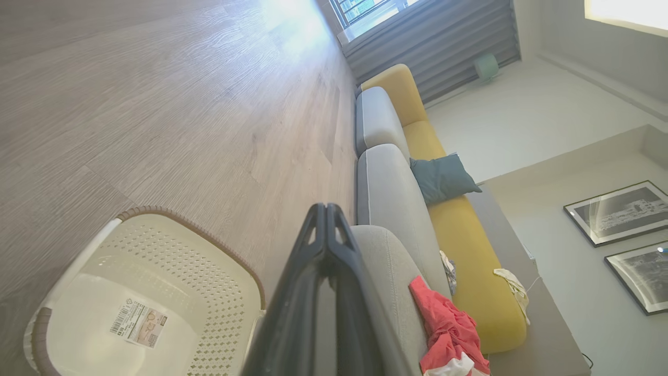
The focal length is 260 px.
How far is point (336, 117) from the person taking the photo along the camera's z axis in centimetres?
198.3

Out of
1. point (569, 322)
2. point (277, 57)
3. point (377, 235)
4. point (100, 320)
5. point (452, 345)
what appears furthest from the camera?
point (569, 322)

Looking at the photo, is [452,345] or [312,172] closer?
[452,345]

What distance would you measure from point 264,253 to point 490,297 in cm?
130.1

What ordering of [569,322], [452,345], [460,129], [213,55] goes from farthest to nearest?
[460,129], [569,322], [213,55], [452,345]

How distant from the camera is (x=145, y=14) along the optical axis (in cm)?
67.4

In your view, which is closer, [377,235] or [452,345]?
[452,345]

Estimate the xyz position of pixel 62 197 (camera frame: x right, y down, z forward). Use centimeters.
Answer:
(-42.3, 2.7, 38.6)

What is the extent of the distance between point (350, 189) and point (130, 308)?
4.397 ft

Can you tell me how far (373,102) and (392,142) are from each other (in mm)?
667

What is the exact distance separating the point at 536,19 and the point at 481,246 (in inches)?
131.07

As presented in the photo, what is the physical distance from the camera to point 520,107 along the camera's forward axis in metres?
2.88

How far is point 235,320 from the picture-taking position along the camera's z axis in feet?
1.55

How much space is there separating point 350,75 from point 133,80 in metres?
2.90

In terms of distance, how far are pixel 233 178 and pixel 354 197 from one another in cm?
101.3

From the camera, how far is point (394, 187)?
1491mm

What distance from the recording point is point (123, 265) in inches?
16.36

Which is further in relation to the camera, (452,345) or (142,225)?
(452,345)

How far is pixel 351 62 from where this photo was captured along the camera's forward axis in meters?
3.54

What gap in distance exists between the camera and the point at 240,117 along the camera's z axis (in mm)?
886

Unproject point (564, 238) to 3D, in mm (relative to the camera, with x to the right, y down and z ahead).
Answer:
(1946, 482, 2071)

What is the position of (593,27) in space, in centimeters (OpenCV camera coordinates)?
(265.8, -155.3, 242.7)

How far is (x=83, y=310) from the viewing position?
0.35 meters
